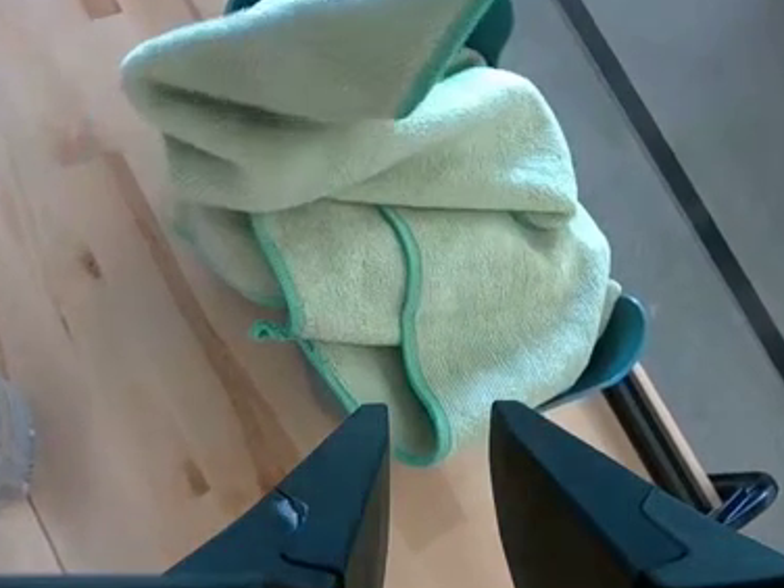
the green towel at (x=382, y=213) sideways distance from gripper ... left by 0.015 meters
the green towel distance to camera ... 0.311 meters
